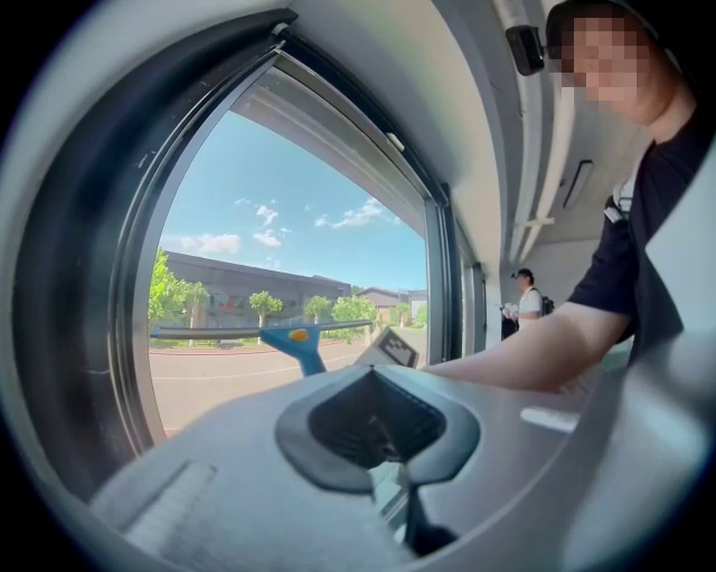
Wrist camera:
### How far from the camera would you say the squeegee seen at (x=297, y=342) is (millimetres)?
Roughly 200 millimetres

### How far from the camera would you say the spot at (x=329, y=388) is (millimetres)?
Roughly 74 millimetres

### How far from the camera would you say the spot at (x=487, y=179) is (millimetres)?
Roughly 608 millimetres

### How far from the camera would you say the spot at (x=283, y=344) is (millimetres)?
Roughly 194 millimetres

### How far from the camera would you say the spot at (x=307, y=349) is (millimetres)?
Roughly 198 millimetres

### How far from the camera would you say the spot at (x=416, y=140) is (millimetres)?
Roughly 494 millimetres

